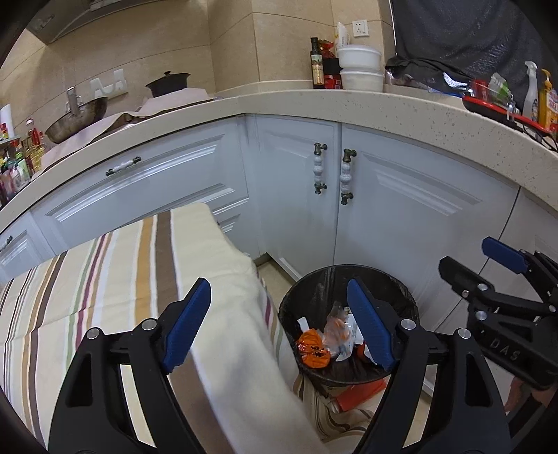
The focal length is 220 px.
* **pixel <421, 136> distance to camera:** 23.0 cm
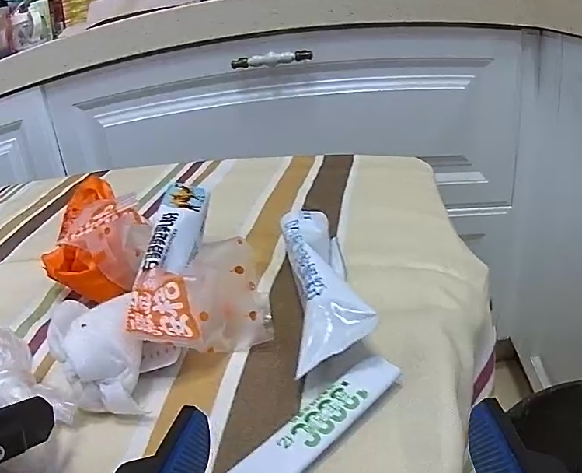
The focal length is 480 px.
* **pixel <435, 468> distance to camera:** 14.9 cm
